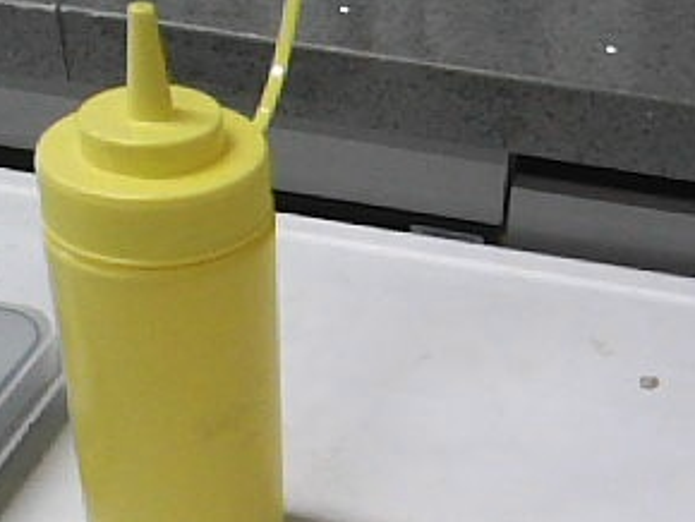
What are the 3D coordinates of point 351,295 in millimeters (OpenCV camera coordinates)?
(2, 16, 560)

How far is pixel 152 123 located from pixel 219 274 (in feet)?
0.140

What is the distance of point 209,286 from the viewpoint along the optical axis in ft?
1.053

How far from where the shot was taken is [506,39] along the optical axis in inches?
22.68

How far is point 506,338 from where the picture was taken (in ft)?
1.744

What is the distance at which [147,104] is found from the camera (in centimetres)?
31.5

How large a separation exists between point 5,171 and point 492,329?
28.2 centimetres

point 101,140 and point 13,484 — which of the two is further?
point 13,484

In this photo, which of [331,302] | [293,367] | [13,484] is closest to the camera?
[13,484]

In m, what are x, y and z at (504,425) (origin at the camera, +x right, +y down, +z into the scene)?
(0.065, 0.068, 0.481)

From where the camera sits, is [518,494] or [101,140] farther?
[518,494]

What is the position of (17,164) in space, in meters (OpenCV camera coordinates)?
(-0.174, -0.051, 0.659)

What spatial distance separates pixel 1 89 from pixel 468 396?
30.1 centimetres

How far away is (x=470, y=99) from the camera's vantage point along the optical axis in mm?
550

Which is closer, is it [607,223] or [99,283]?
[99,283]

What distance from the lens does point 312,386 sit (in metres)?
0.502

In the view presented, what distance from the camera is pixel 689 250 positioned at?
576 millimetres

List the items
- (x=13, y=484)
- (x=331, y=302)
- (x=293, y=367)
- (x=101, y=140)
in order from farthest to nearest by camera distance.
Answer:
(x=331, y=302)
(x=293, y=367)
(x=13, y=484)
(x=101, y=140)

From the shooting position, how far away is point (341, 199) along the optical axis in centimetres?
61.9

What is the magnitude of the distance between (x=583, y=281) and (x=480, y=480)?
15.5cm

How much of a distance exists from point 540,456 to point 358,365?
0.093 m

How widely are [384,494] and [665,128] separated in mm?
215

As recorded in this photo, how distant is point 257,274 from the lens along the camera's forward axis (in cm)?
33.2
